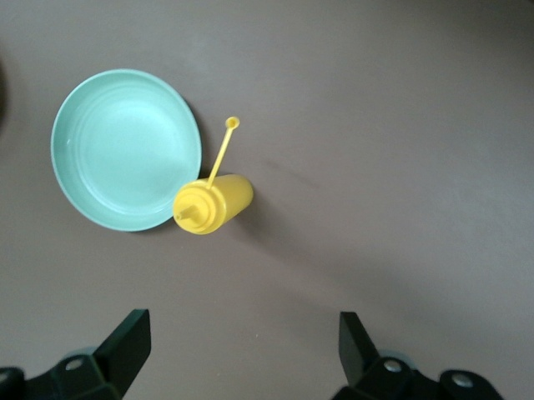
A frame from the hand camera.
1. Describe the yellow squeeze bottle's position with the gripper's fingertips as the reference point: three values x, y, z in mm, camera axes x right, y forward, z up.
[-40, 100, 58]
